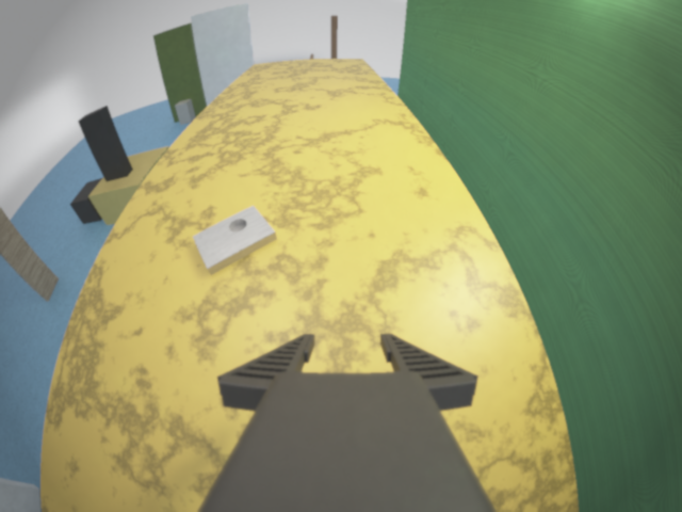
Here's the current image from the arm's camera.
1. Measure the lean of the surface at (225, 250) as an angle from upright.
89°
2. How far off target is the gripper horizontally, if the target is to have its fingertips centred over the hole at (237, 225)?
19 centimeters
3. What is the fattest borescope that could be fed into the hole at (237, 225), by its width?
2 centimeters
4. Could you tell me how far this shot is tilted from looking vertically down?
40°
